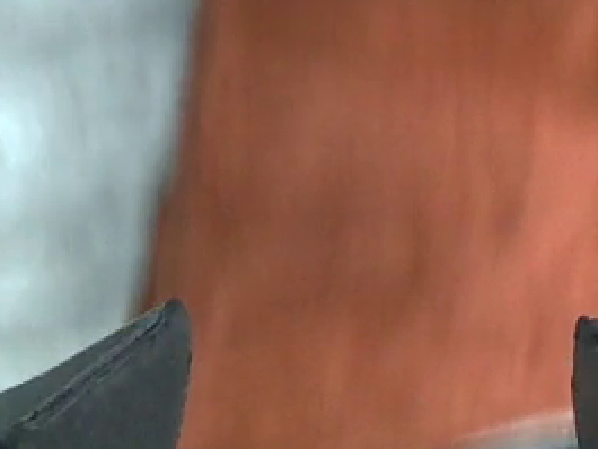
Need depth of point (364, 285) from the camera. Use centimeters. 28.0 cm
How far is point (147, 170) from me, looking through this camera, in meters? 0.238 m
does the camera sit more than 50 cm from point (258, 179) No
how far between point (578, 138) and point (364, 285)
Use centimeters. 8.9 cm
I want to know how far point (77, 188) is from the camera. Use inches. 9.2 in
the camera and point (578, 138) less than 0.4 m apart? Yes
